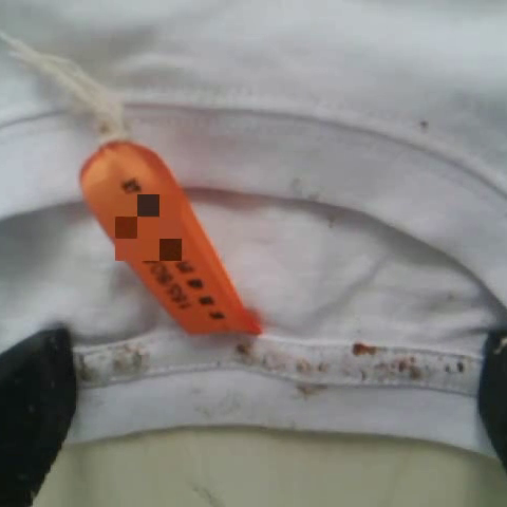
The side-to-side move that centers the gripper on the ribbed collar seen at [298, 370] is 0.4 cm to the right.
The horizontal offset in the image from the tool tip to the orange neck tag seen at [166, 243] is 2.3 cm to the left.
Along where the gripper points, the separation between its tips and the ribbed collar seen at [298, 370] is 0.6 cm.
